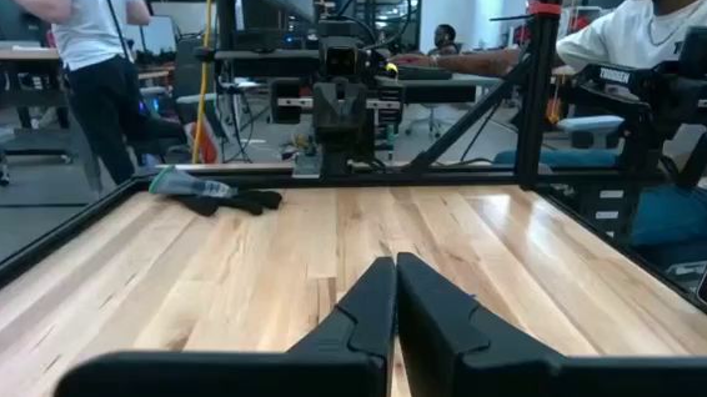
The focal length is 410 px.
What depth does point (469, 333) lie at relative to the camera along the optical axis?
0.062 meters

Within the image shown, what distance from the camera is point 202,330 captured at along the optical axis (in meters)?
0.380

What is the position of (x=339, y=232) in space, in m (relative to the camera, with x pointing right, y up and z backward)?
(-0.019, -0.047, -0.554)

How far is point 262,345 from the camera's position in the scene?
1.189 ft

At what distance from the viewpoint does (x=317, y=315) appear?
40.0 cm

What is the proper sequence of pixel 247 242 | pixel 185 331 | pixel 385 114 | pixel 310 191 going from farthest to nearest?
pixel 310 191 → pixel 385 114 → pixel 247 242 → pixel 185 331

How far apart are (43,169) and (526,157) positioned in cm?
319.9

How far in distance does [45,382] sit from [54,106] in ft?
10.680

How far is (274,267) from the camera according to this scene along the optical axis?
47.3 centimetres

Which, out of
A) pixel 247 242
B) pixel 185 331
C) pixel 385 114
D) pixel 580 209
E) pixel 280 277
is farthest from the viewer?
pixel 580 209

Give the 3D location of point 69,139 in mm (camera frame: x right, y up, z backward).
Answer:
(-2069, 432, -2966)

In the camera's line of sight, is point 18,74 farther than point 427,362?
Yes

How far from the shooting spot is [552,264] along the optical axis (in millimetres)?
488

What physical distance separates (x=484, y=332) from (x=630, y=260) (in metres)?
0.545

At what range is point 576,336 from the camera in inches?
14.69

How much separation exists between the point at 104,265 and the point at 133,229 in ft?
0.308

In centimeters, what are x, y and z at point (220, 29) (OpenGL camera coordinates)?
(-34.2, 43.6, -104.9)

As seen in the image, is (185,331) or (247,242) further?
(247,242)

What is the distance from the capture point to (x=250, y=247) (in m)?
0.515

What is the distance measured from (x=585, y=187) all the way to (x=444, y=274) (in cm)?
52.1

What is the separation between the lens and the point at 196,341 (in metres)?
0.366

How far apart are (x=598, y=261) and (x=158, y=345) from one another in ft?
1.633

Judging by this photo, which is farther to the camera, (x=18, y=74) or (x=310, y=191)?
(x=18, y=74)
